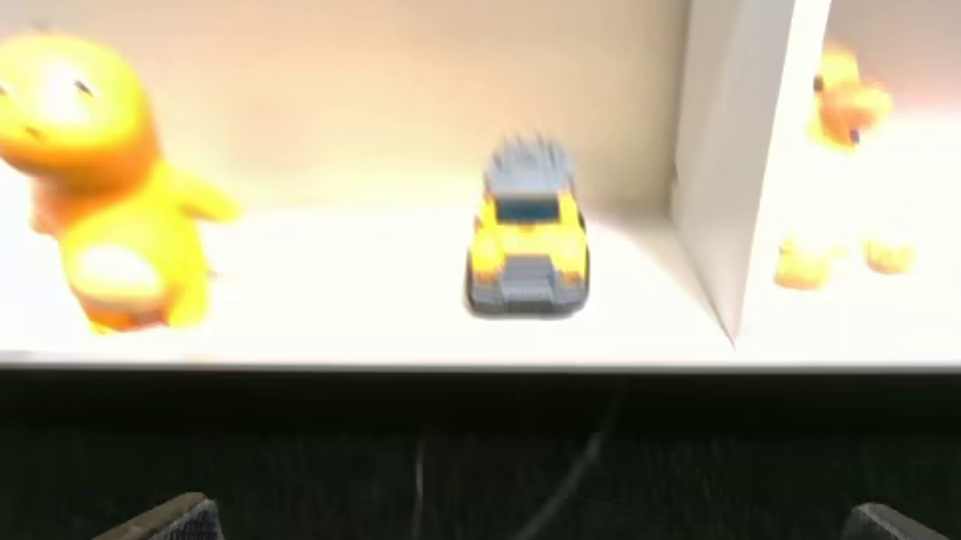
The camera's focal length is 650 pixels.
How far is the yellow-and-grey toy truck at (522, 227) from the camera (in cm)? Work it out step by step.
Real size ≈ 5.6 cm
Edge pixels: (473, 227), (585, 227)
Size in pixels = 585 - 473 = 112 px
Distance from the camera = focal length × real size / size in pixels = 650 × 5.6 / 112 = 32.5 cm
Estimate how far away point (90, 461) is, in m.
0.393
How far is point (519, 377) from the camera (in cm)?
46.1
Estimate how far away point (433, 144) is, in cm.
45.6
